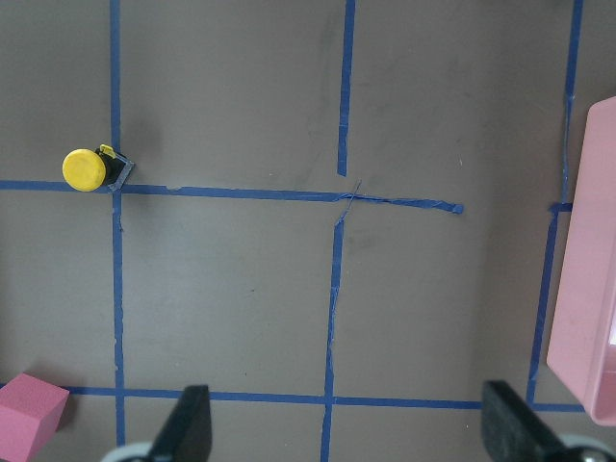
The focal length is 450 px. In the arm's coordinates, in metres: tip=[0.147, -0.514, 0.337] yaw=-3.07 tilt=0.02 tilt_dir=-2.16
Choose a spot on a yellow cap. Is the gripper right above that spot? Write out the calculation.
Yellow cap: pixel (84, 170)
Where the gripper would land: (319, 258)
Offset right in the image: about -0.213 m
Offset up in the image: about 0.097 m
Image right, in the arm's axes = (cos(yaw), sin(yaw)) = (cos(-3.07), sin(-3.07)) = (-0.997, -0.072)
Image up, in the arm's axes = (-sin(yaw), cos(yaw)) = (0.072, -0.997)
Move = offset right * image right + offset up * image up = -0.213 * (-0.997, -0.072) + 0.097 * (0.072, -0.997) = (0.219, -0.081) m
Goal = tip + move = (0.147, -0.514) + (0.219, -0.081) = (0.366, -0.595) m
Length of the move = sqrt(0.219^2 + (-0.081)^2) = 0.233 m
Lined up (within 0.02 m)? 0.233 >= 0.02, so no
